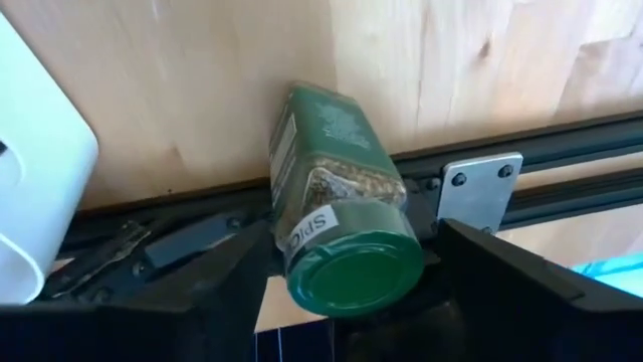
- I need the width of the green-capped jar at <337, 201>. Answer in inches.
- 1.9in
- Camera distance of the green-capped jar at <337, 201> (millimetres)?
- 103mm
